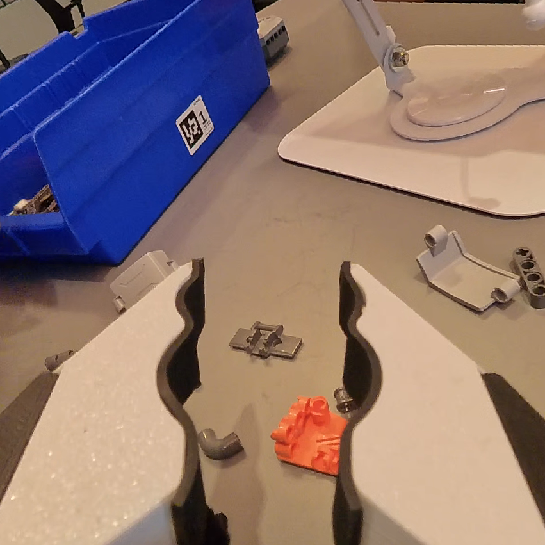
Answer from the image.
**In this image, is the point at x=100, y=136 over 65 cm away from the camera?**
Nope.

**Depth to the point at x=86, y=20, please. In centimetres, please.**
56.4 cm.

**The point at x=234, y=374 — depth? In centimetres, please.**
24.6 cm.

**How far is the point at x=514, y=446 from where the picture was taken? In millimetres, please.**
77 mm.

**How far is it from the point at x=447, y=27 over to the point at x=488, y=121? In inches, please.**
7.7 in.

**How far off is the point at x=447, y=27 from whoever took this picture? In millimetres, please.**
470 mm.

